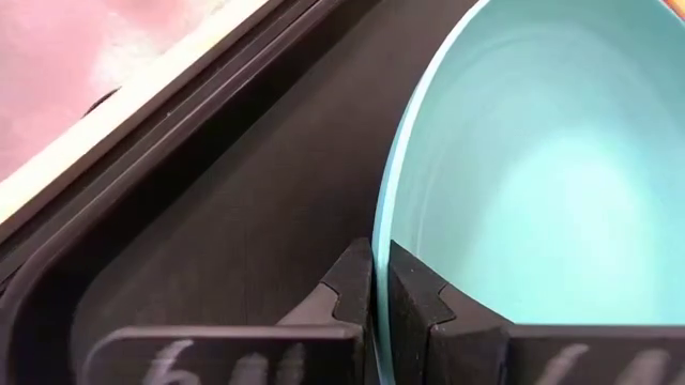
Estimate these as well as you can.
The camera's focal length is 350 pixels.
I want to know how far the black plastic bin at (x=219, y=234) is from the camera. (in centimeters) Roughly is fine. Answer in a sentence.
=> The depth of the black plastic bin at (x=219, y=234) is 19 centimetres.
